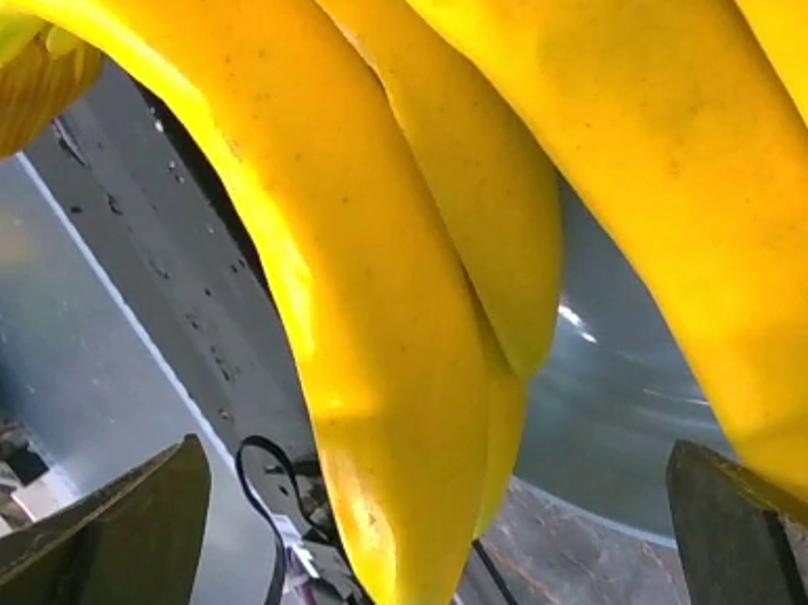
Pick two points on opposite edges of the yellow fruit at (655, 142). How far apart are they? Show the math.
Actual size ≈ 2.8 cm
Edge pixels: (584, 199), (763, 58)
Size in pixels = √((763 − 584)² + (199 − 58)²) = 228 px
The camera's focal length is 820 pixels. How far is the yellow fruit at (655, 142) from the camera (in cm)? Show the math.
Depth = focal length × actual size ÷ size in pixels = 820 × 2.8 ÷ 228 = 10.1 cm
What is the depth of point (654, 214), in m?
0.106
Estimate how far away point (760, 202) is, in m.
0.101
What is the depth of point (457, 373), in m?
0.139
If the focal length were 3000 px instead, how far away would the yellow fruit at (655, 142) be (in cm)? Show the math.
Depth = focal length × actual size ÷ size in pixels = 3000 × 2.8 ÷ 228 = 36.8 cm
